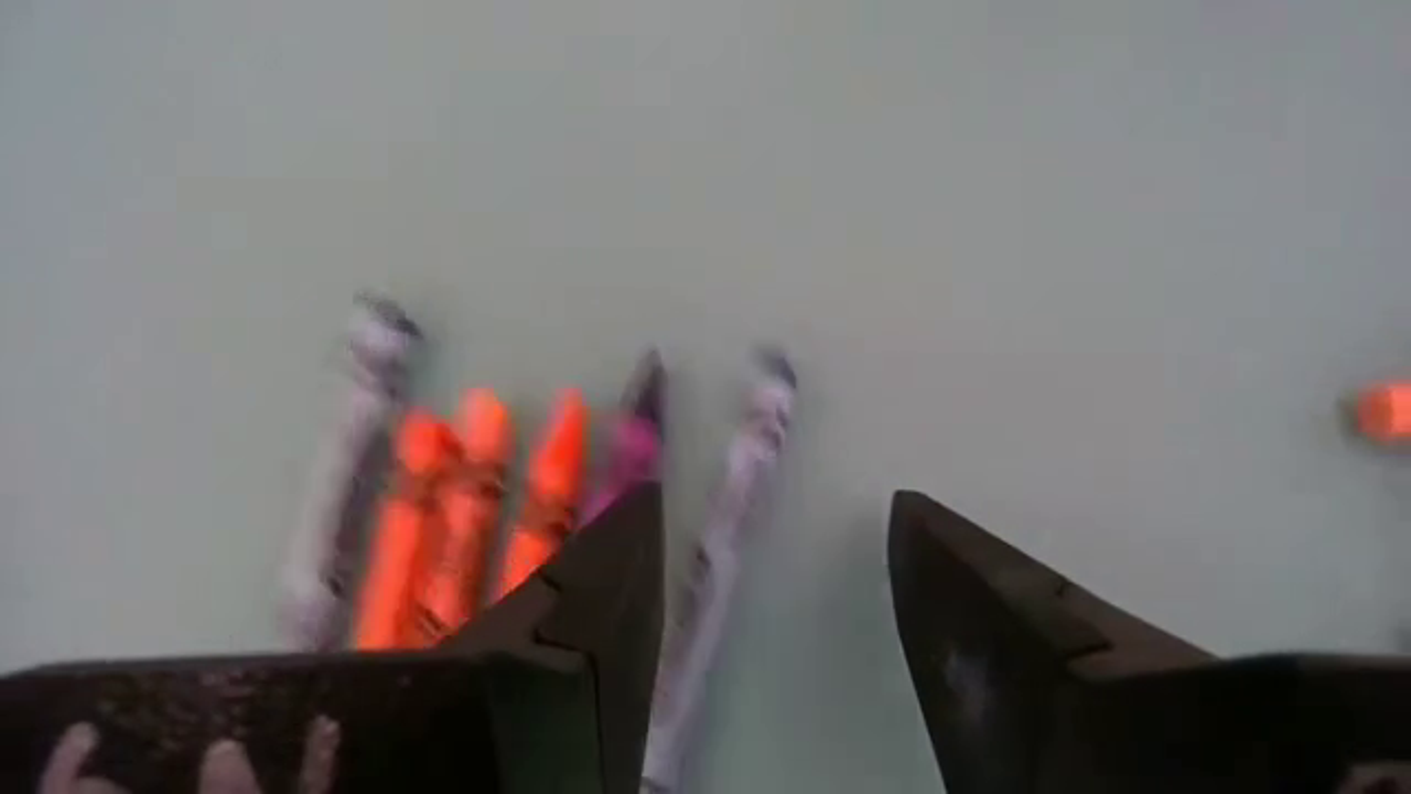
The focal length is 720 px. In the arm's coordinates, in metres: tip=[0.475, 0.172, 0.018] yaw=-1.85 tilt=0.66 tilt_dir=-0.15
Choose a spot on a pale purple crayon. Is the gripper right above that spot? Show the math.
Pale purple crayon: pixel (728, 508)
Where the gripper would land: (788, 532)
Error right in the picture: about -0.010 m
Error up in the picture: about 0.003 m
Picture right, in the arm's axes = (cos(yaw), sin(yaw)) = (cos(-1.85), sin(-1.85)) = (-0.276, -0.961)
Picture up, in the arm's axes = (-sin(yaw), cos(yaw)) = (0.961, -0.276)
Move = error right * picture right + error up * picture up = -0.010 * (-0.276, -0.961) + 0.003 * (0.961, -0.276) = (0.006, 0.009) m
Goal = tip + move = (0.475, 0.172) + (0.006, 0.009) = (0.481, 0.181) m
Distance to move = sqrt(0.006^2 + 0.009^2) = 0.011 m
Lined up (within 0.02 m)? 0.011 < 0.02, so yes
